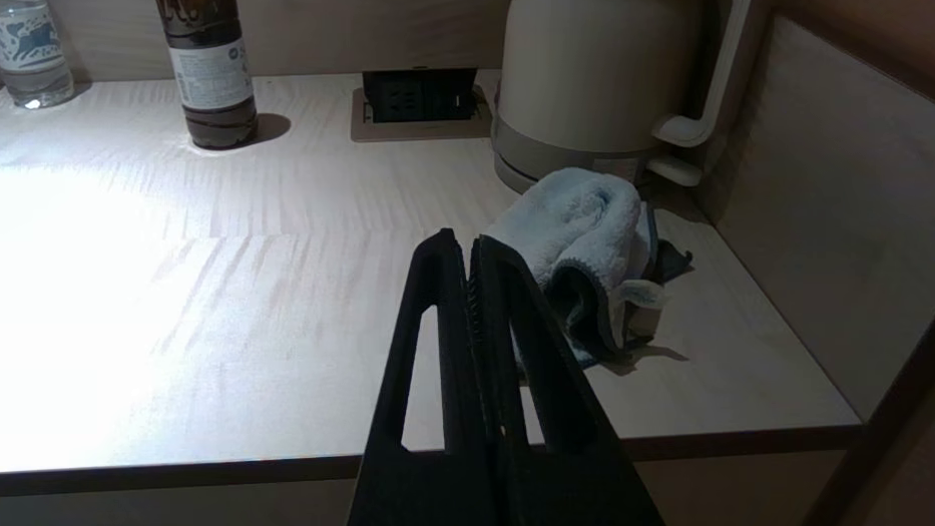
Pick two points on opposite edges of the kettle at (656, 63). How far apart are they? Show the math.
Physical span ~ 17.0 cm
Endpoints: (504, 43), (746, 76)
Span in the image = sqrt((746 - 504)**2 + (76 - 43)**2) = 244 px
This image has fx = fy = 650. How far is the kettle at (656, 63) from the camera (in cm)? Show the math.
Depth = focal length * physical span / span in the image = 650 * 17.0 / 244 = 45.3 cm
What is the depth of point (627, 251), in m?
0.35
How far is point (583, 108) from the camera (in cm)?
45.1
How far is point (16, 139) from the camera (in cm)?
60.0
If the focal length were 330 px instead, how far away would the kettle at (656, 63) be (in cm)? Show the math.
Depth = focal length * physical span / span in the image = 330 * 17.0 / 244 = 23.0 cm
